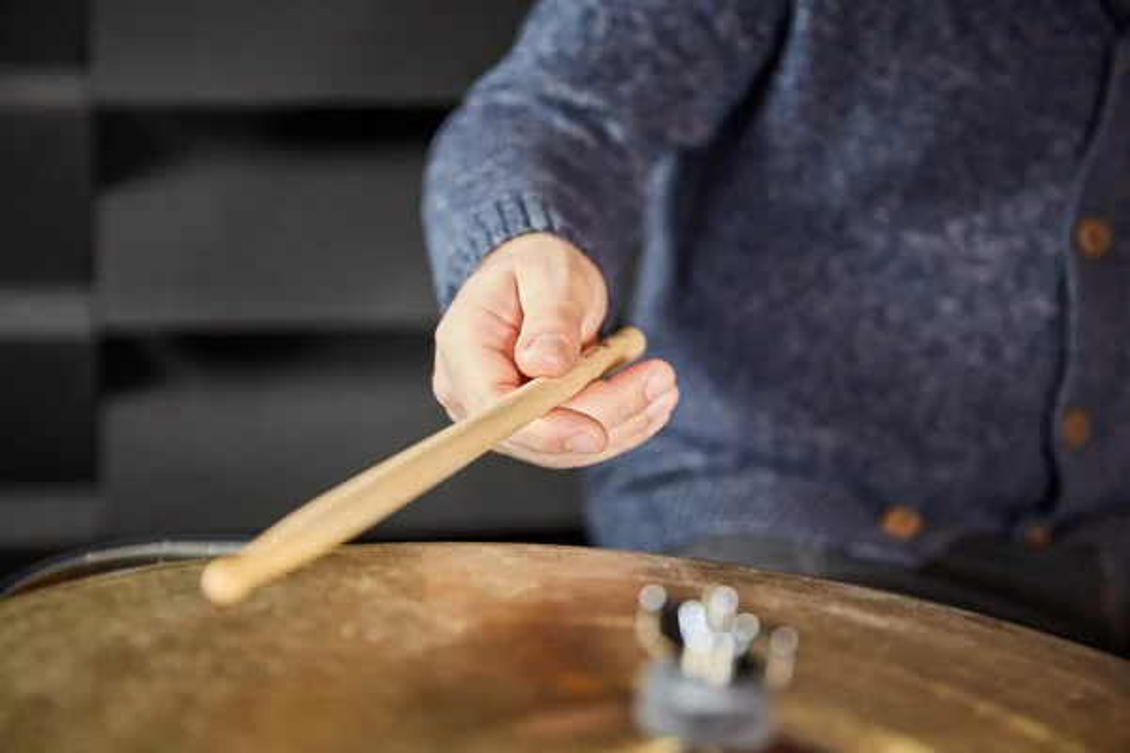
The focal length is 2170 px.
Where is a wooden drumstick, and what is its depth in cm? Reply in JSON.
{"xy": [403, 475], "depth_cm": 109.0}
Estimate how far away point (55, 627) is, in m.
1.13
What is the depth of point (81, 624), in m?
1.13
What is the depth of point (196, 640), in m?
1.13
